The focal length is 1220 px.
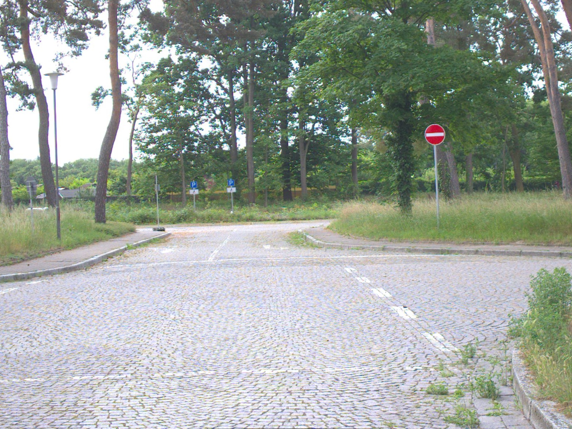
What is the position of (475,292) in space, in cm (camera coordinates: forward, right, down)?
(1787, 276, 114)

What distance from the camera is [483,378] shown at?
9552 millimetres

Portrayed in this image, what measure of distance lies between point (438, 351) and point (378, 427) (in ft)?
12.1

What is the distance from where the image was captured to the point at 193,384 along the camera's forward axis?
990 cm

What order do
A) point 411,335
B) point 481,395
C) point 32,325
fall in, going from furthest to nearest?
point 32,325, point 411,335, point 481,395

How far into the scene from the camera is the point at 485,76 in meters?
36.6

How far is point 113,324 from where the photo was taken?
14799mm

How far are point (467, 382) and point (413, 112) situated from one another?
3051cm

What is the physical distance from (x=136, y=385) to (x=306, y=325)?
435cm

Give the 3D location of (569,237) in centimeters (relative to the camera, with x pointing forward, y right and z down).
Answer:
(3048, 705, 57)

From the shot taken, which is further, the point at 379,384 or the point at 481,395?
the point at 379,384

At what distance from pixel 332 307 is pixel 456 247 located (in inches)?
641

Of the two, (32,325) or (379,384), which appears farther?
(32,325)

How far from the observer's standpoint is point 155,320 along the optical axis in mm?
14963

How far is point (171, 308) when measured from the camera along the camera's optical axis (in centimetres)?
1653

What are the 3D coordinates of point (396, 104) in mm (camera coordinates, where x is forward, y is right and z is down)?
(40109, 3627, -3577)

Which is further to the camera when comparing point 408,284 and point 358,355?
point 408,284

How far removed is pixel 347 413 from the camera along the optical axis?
8.49 meters

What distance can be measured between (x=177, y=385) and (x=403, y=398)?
1905mm

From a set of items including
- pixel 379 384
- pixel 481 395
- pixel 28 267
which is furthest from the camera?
pixel 28 267

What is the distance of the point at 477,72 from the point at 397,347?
25616mm

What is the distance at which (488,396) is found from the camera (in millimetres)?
8893

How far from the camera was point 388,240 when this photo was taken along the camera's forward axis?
37361mm
